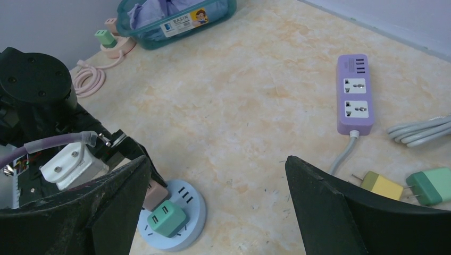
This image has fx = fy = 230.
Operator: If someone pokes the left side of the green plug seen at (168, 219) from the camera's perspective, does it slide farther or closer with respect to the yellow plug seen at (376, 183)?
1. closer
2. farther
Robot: 1
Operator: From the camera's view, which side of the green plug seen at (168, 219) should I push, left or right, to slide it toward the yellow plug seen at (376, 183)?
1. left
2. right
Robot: 1
